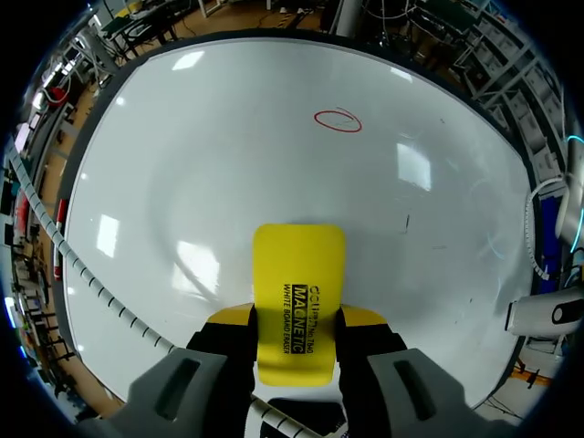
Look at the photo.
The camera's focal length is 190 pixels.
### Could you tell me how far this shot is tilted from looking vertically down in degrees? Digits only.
9

